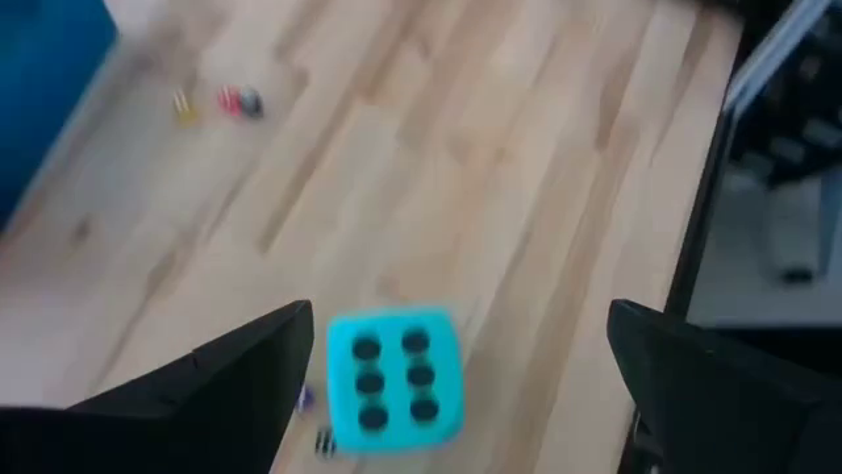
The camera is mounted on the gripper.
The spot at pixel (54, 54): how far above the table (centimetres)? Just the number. 5.2
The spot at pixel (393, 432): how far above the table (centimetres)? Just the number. 8.1
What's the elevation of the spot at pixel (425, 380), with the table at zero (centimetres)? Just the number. 8.1
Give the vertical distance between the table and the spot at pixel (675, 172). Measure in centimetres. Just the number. 0.0
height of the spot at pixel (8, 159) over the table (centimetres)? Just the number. 3.5
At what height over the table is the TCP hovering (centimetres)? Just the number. 22.9
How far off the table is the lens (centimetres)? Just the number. 33.8
